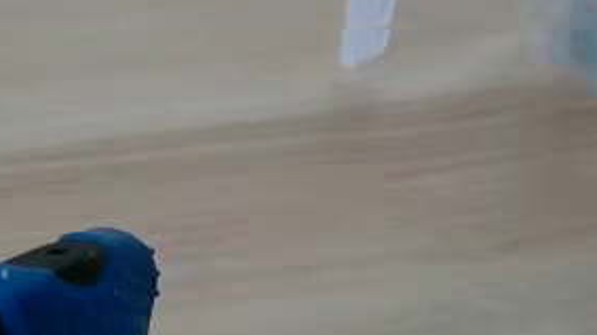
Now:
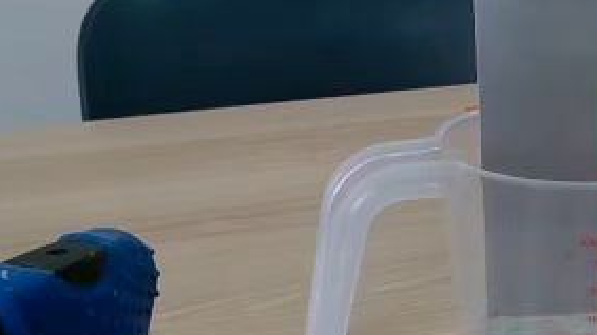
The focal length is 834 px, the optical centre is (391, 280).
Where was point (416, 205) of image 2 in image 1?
out of view
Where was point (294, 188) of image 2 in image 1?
out of view
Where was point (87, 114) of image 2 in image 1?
out of view
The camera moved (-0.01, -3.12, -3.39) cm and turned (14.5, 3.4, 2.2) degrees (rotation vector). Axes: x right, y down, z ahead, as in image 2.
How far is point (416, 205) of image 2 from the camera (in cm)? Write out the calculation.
Match in image 1: out of view, so can't triangulate
Depth ≈ 46.3 cm
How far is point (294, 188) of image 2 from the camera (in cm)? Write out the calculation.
Match in image 1: out of view, so can't triangulate
Depth ≈ 48.8 cm
